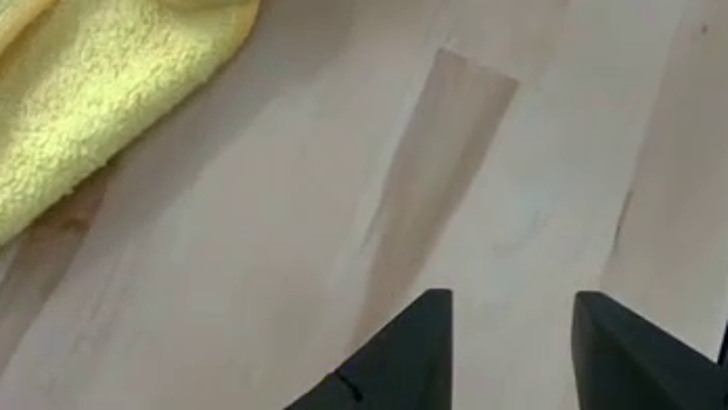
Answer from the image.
> From where this photo was taken, how far away is point (670, 128), in inches?
9.5 in.
> What's the depth of point (683, 329) in this frame, in inches?
9.1 in.
> Work out which of point (122, 308) and point (706, 65) is closer to the camera.
Point (122, 308).
> Distance of point (285, 53) from the lens, in inches?
9.2 in.
> How far is point (683, 329) from point (285, 53), in inches?
6.7 in.
> Point (672, 392) — depth, in inches?
2.6 in.
> Tell me the distance between the camera and point (105, 5). I need it in inches.
8.9 in.
